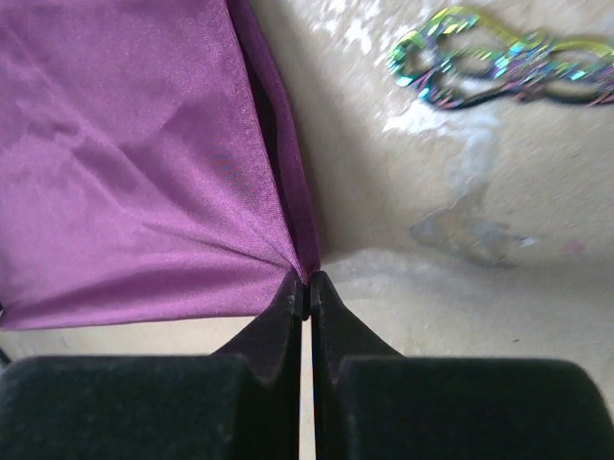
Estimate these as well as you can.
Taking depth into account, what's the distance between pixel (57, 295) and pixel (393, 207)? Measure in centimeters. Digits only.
32.8

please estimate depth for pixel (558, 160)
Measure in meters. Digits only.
0.109

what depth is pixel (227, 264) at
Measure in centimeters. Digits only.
20.4

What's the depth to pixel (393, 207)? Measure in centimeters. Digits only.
14.3

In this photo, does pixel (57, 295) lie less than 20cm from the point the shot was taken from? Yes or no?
no

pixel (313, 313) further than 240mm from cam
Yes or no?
no

